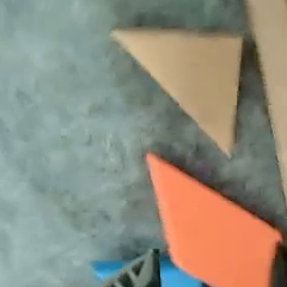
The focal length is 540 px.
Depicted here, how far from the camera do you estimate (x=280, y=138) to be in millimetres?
141

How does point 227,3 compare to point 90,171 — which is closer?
point 227,3

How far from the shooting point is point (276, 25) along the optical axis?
0.434ft

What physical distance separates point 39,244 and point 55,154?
1.18 inches

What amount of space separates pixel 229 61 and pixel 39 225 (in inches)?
2.90

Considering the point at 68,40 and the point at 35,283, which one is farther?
the point at 35,283

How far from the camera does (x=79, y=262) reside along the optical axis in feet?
0.548

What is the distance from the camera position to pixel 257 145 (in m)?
0.147

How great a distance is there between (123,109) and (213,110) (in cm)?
2.4

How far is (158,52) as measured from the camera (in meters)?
0.137

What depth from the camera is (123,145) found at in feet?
0.499

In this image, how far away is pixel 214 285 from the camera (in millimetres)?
155

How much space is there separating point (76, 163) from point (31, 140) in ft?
0.043

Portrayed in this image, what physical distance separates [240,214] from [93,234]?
1.78 inches

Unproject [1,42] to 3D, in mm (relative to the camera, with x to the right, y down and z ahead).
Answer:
(-35, -25, 146)

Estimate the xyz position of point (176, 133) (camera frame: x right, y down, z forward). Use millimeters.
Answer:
(9, -3, 149)

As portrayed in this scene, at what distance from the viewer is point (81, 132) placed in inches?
5.99

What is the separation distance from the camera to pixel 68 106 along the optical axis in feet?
0.492

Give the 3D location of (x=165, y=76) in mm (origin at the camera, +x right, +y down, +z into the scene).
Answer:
(6, -17, 140)

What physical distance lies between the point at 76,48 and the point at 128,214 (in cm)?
4.9

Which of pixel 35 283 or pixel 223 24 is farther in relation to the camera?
pixel 35 283
